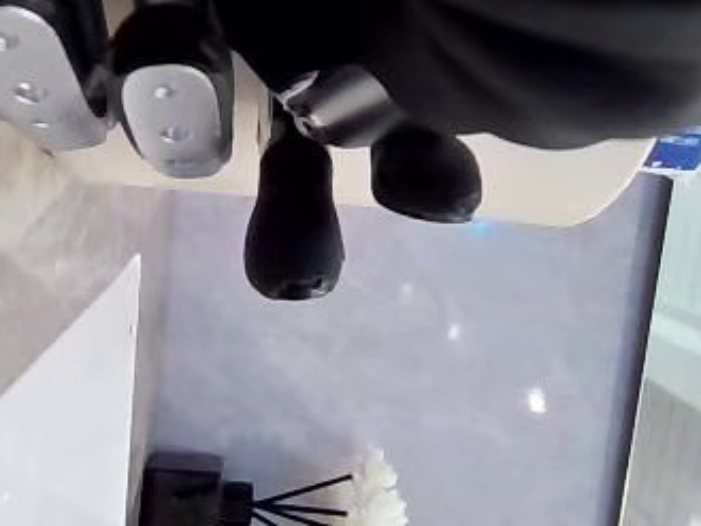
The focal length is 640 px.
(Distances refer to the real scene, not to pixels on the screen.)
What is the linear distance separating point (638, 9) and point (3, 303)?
0.133 m

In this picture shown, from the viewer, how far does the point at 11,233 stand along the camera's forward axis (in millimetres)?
131

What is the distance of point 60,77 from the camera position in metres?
0.090

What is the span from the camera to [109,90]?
94 mm

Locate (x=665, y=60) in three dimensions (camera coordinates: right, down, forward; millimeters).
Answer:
(27, -18, 58)

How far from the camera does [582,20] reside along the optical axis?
54mm

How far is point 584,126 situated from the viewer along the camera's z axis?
0.069 metres

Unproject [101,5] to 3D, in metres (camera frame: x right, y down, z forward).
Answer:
(-0.037, -0.038, 0.089)

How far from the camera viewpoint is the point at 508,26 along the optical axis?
5.8 centimetres

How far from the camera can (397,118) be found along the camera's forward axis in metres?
0.084

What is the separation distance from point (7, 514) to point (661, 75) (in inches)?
7.02

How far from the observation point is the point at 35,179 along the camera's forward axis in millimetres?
137

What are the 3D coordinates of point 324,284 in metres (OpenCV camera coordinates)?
(-0.005, 0.004, 0.114)

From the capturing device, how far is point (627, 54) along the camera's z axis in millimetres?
58
